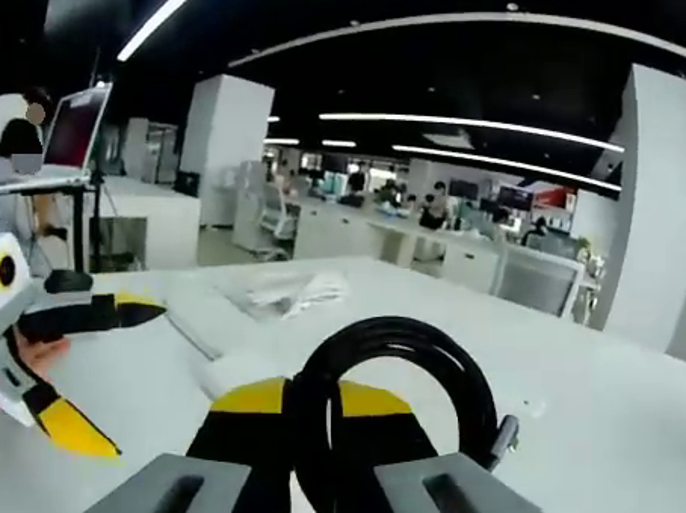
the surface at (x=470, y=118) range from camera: 14 feet
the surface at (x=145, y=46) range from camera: 10 feet
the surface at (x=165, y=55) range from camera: 11 feet
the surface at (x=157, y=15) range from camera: 7 feet
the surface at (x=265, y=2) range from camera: 8 feet
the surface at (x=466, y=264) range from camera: 7 feet
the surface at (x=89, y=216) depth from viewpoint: 5 feet
